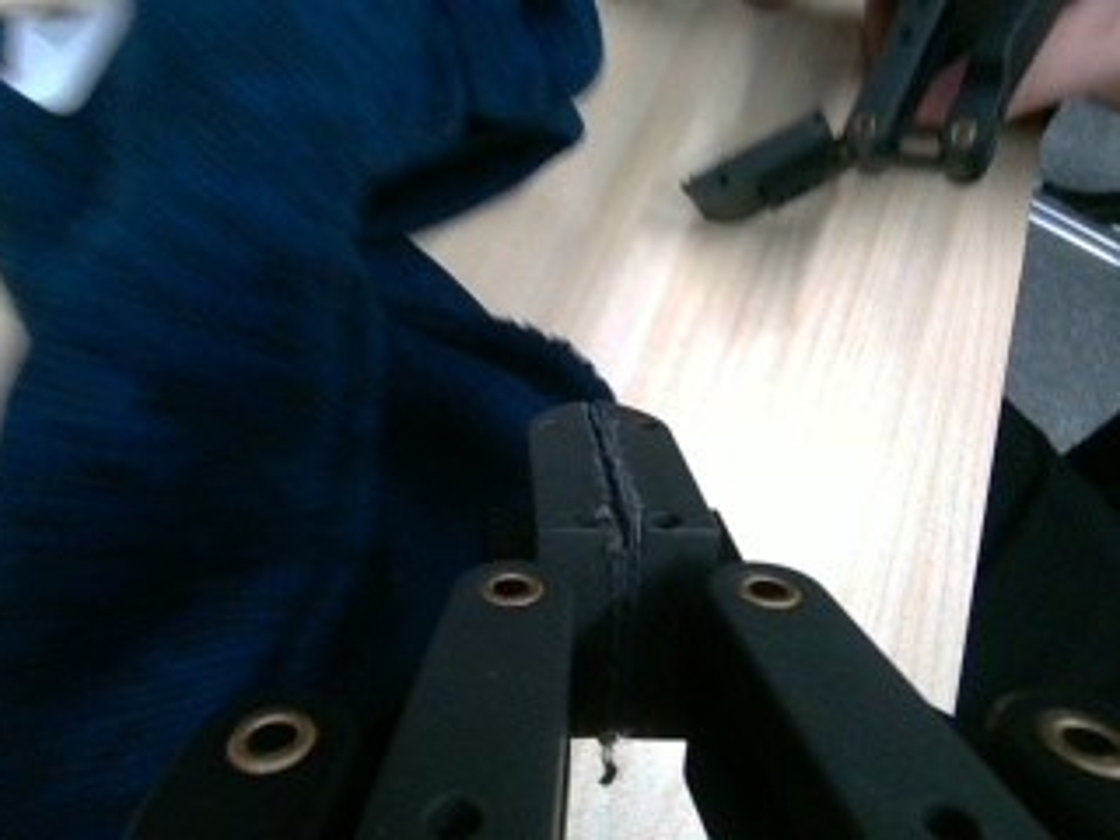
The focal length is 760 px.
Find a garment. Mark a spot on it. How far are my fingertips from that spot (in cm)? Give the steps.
Where the fingertips would meet: pixel (589, 470), depth ≈ 11.4 cm
Garment: pixel (218, 404), depth ≈ 16.3 cm
Ahead = object depth − fingertip depth = 16.3 − 11.4 = 4.9 cm
Right of the fingertips ≈ -7.5 cm
Down from the fingertips ≈ -1.1 cm
Distance = √(ahead² + right² + down²) = √(4.9² + (-7.5)² + (-1.1)²) = 9.0 cm
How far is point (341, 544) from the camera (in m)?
0.163
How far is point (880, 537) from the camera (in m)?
0.202
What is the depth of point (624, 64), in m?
0.250
